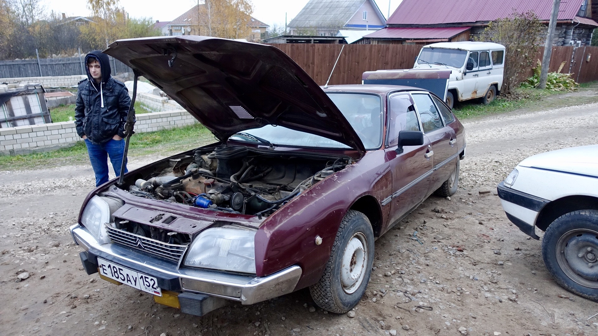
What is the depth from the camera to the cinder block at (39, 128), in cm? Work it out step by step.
Edge pixels: (30, 129), (47, 127)
Real span parallel to the image plane ≈ 34.3 cm
Apparent span = sqrt((47 - 30)^2 + (129 - 127)^2) = 17 px
Focal length ≈ 390 px
Distance = focal length * real span / apparent span = 390 * 34.3 / 17 = 786.9 cm
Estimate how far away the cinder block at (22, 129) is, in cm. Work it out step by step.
Edge pixels: (13, 130), (31, 128)
Real span parallel to the image plane ≈ 36.6 cm
Apparent span = sqrt((31 - 13)^2 + (130 - 128)^2) = 18 px
Distance = focal length * real span / apparent span = 390 * 36.6 / 18 = 793.0 cm
